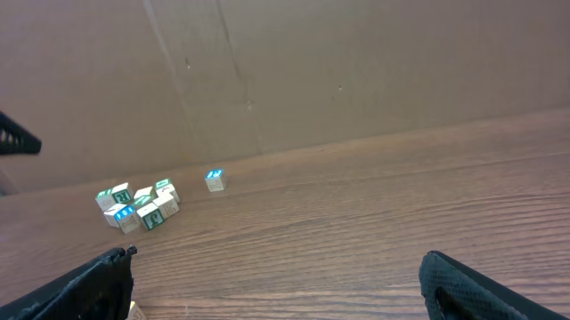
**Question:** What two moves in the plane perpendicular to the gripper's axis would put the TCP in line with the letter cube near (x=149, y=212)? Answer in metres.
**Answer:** Left 0.22 metres, down 0.21 metres

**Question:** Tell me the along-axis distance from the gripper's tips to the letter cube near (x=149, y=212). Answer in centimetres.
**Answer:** 32 centimetres

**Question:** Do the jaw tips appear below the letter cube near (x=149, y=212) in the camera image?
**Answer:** Yes

